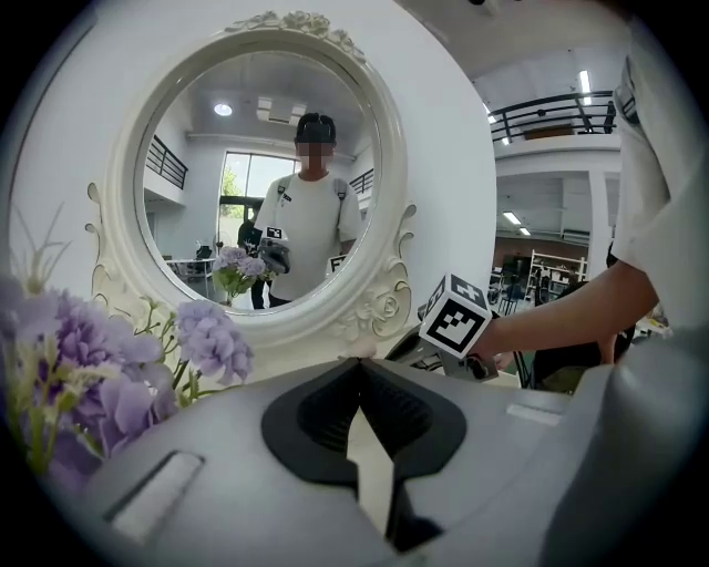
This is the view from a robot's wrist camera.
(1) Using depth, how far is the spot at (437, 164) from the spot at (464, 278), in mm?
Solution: 440 millimetres
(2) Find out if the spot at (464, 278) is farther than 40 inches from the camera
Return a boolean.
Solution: false
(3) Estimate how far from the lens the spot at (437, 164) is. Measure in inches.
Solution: 16 inches
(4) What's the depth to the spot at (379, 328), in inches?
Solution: 14 inches
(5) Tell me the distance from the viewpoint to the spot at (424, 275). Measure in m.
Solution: 0.46 metres
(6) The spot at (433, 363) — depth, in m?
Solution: 0.21 metres
